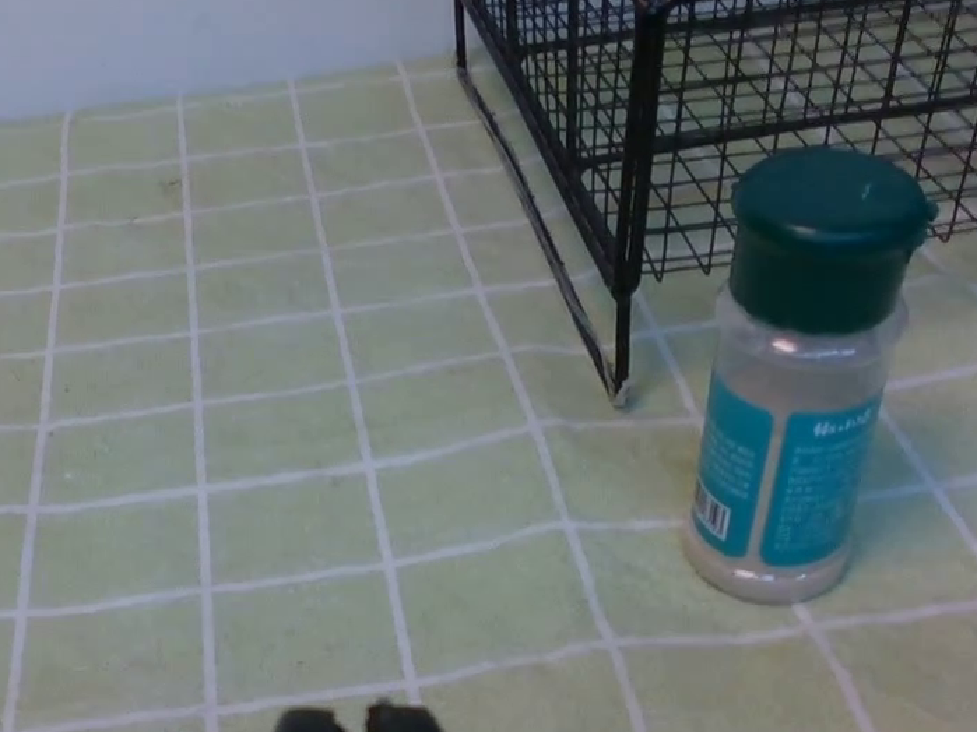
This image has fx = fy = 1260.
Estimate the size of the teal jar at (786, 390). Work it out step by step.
Physical size ≈ 10.6 cm
Opposite edges: (735, 595), (847, 149)
Size in pixels = sqrt((847 - 735)^2 + (595 - 149)^2) = 460 px
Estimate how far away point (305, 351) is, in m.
0.402
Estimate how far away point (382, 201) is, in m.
0.467
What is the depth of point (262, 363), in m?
0.399
